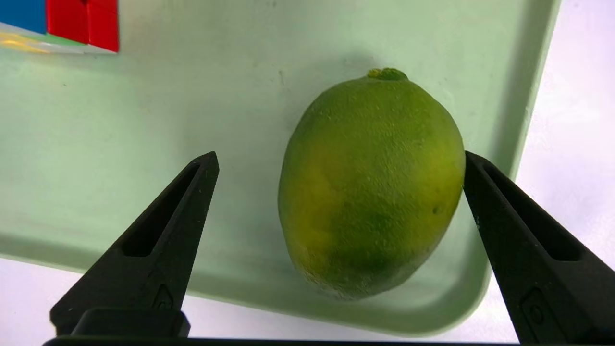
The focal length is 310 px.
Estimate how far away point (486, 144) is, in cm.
14.0
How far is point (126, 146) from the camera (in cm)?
16.2
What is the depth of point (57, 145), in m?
0.167
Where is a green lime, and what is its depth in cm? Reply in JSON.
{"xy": [369, 187], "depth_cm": 8.7}
